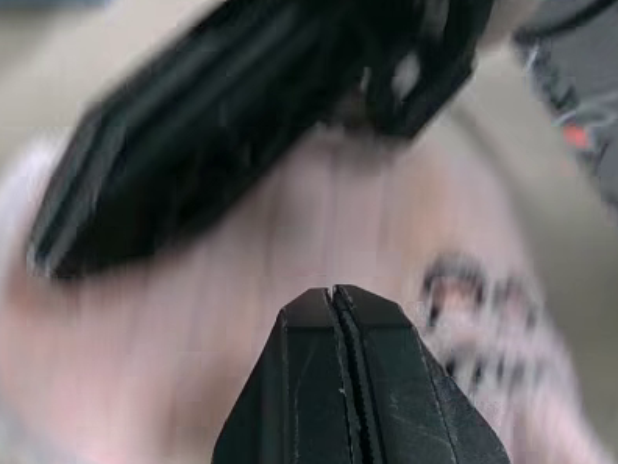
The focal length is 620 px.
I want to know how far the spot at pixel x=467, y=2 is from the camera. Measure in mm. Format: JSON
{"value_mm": 124}
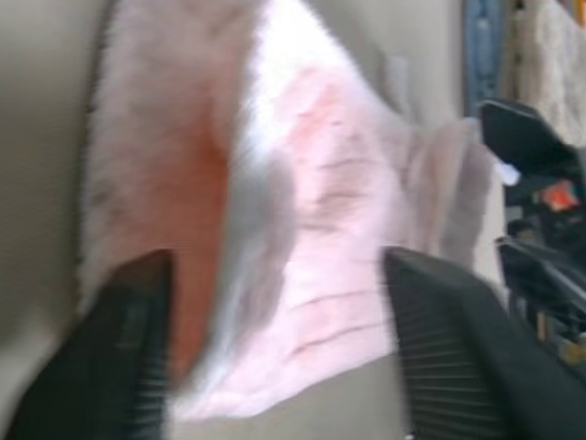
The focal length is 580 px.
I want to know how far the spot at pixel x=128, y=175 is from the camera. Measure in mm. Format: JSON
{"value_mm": 111}
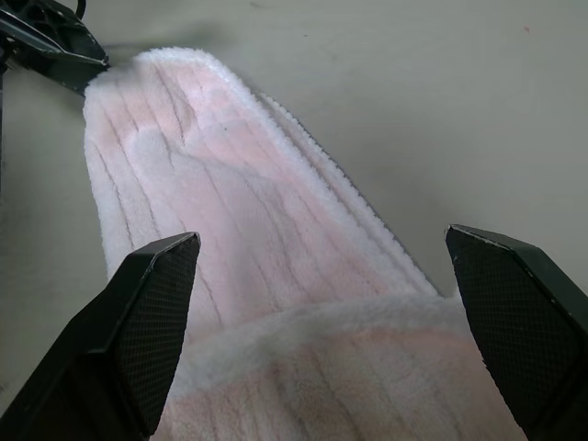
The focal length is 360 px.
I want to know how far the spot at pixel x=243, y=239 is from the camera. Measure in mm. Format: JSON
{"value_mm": 153}
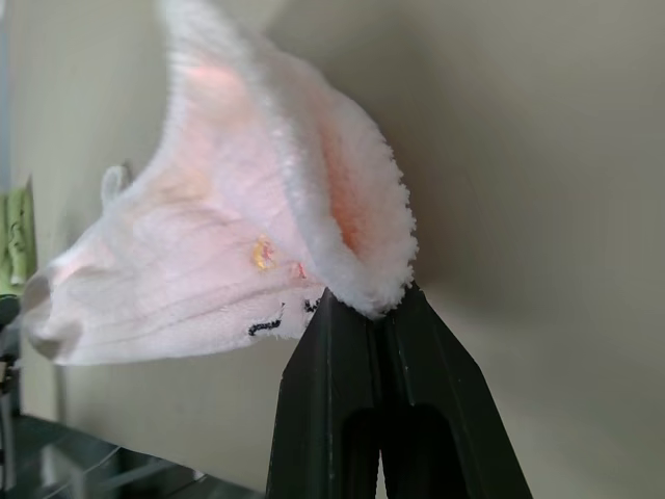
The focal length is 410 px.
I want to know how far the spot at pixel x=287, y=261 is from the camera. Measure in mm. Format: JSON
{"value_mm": 112}
